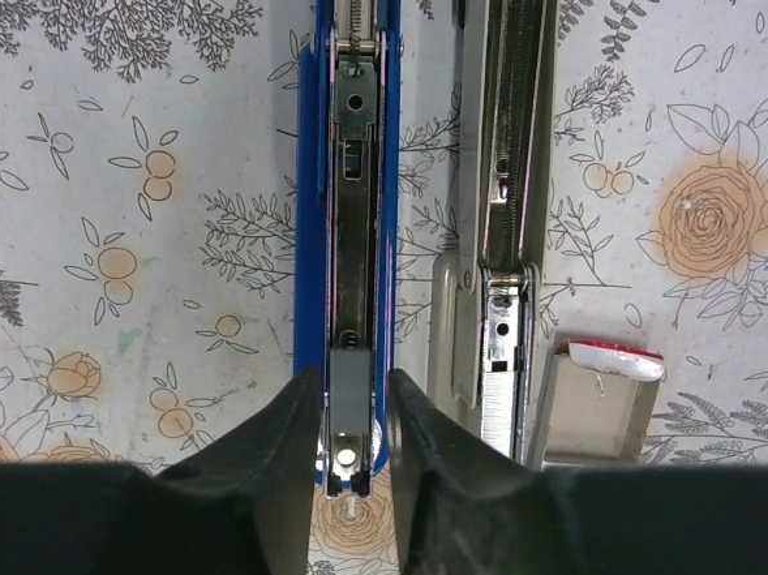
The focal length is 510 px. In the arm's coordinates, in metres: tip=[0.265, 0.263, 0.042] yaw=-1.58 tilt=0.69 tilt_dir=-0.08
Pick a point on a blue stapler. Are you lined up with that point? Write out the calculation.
Blue stapler: pixel (348, 78)
Where the gripper would land if it went straight down: (351, 374)
Offset right in the image ≈ -0.001 m
Offset up in the image ≈ 0.086 m
Image right, in the arm's axes = (cos(yaw), sin(yaw)) = (cos(-1.58), sin(-1.58)) = (-0.009, -1.000)
Image up, in the arm's axes = (-sin(yaw), cos(yaw)) = (1.000, -0.009)
Move = offset right × image right + offset up × image up = -0.001 × (-0.009, -1.000) + 0.086 × (1.000, -0.009) = (0.086, 0.000) m
Goal = tip + move = (0.265, 0.263) + (0.086, 0.000) = (0.351, 0.263) m
Length of the move = √(0.086² + 0.000²) = 0.086 m
Lined up (within 0.02 m)? 0.086 ≥ 0.02, so no
